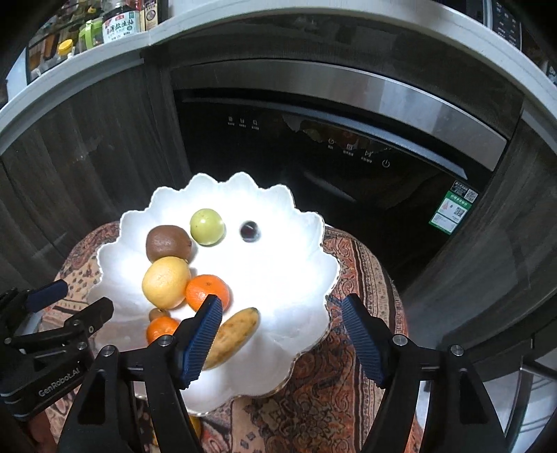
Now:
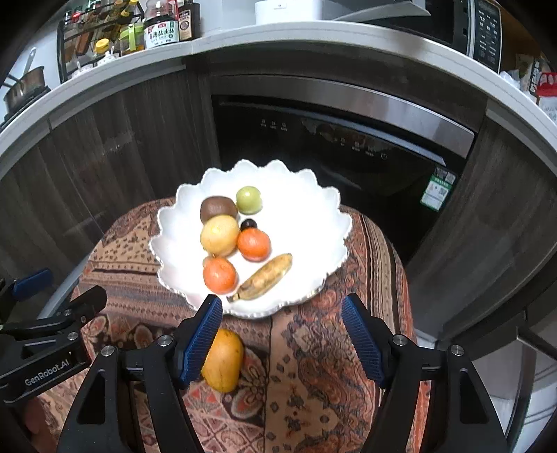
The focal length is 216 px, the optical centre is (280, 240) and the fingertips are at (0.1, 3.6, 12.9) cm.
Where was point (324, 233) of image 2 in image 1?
[301, 278]
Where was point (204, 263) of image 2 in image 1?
[150, 318]
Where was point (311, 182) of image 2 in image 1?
[287, 202]
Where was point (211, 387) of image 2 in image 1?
out of view
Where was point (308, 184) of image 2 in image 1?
[282, 205]
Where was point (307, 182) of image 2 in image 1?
[281, 202]
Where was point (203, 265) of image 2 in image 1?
[149, 319]
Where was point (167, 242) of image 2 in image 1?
[111, 287]
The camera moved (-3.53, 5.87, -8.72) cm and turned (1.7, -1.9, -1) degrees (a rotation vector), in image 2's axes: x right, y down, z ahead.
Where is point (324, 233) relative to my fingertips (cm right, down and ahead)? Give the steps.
Same point in image 1: (301, 278)
Lens distortion: small
Without the rotation = (301, 278) rotated by (-1.7, 1.9, 1) degrees = (308, 285)
Disparity in y = 285 - 233 = 52 px
Pixels from centre = 285 - 240 = 45 px
Depth = (focal length · move down - pixels from centre · move ahead) / disparity = (216 · 5.87 - 45 · (-8.72)) / 52 = (1267.92 - (-392.4)) / 52 = 1660.32 / 52 = 31.9 cm
Right of the camera = (x - centre x) · depth / focal length = (324 - 280) · 31.9 / 216 = 6.5 cm
Down from the camera = (y - centre y) · depth / focal length = (233 - 240) · 31.9 / 216 = -1.0 cm
From the fingertips = (right, down, depth) - fingertips = (6.5, -1.0, 31.9) - (0.1, 3.6, 12.9) = (6.4, -4.6, 19.0) cm
Between the fingers? no
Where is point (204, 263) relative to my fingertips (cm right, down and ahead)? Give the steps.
Same point in image 1: (150, 318)
Lens distortion: too large to triangulate
Depth ≈ 29.1 cm
Right of the camera ≈ -10.8 cm
Down from the camera ≈ 3.4 cm
From the fingertips = (right, down, depth) - fingertips = (-10.8, 3.4, 29.1) - (0.1, 3.6, 12.9) = (-10.9, -0.2, 16.2) cm
Between the fingers? no
